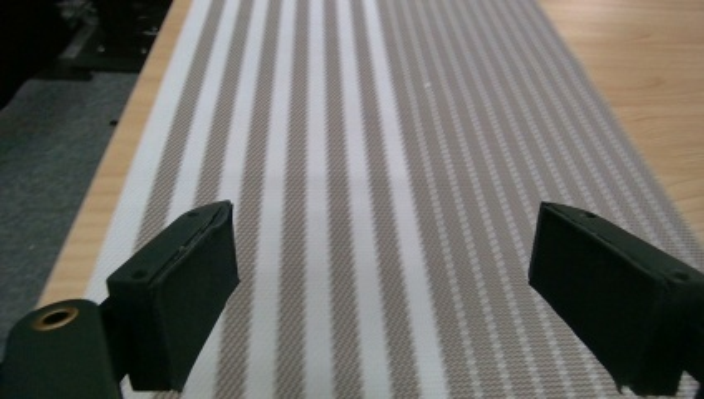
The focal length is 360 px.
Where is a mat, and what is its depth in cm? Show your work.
Location: (357, 167)
Edge pixels: (120, 199), (668, 199)
Size in pixels = 668 - 120 = 548 px
Actual size: about 29.9 cm
Depth = focal length * actual size / size in pixels = 360 * 29.9 / 548 = 19.6 cm
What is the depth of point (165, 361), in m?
0.066
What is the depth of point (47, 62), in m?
1.126
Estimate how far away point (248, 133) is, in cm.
21.0
